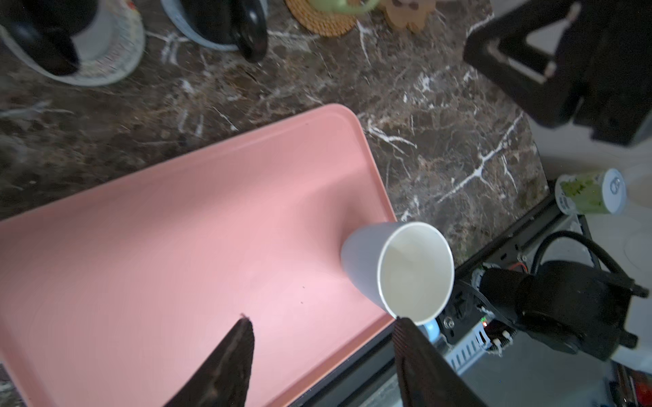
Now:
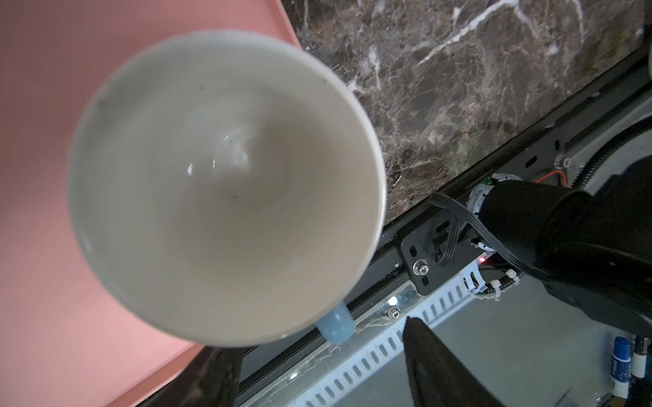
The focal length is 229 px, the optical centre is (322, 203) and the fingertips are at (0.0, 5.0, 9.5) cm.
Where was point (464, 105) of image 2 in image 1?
[461, 223]
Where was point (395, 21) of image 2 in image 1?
[425, 184]
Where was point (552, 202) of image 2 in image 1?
[517, 282]
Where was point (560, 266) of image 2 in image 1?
[527, 321]
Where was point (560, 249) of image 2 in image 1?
[525, 312]
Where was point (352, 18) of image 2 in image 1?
[406, 183]
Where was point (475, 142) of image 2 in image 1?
[470, 244]
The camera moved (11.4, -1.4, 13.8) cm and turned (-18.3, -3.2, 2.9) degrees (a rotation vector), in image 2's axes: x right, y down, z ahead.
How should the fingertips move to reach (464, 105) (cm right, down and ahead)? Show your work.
Same point in image 1: (461, 223)
Lens distortion: small, but non-square pixels can throw off triangulation
Depth by eye ~ 20.1 cm
Right of the camera ~ 12.5 cm
Down from the camera ~ -8.1 cm
Offset = (right, down, depth) - fingertips = (12.5, -8.1, 20.1) - (0.0, 5.0, 9.5) = (12.5, -13.1, 10.6) cm
If I closed now, would that point be between the fingertips? no
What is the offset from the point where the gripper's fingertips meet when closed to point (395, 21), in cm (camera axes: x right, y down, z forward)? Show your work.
Same point in image 1: (425, 184)
Lens distortion: small, but non-square pixels can throw off triangulation
Depth by eye ~ 16.8 cm
Right of the camera ~ 5.3 cm
Down from the camera ~ -12.6 cm
Offset = (right, down, depth) - fingertips = (5.3, -12.6, 16.8) - (0.0, 5.0, 9.5) = (5.3, -17.6, 7.3) cm
If I closed now, would that point be between the fingertips? no
